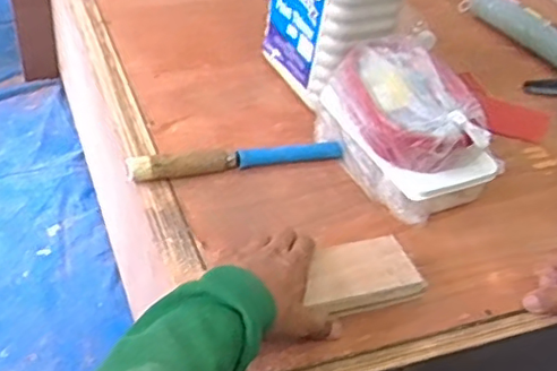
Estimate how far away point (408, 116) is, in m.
0.726
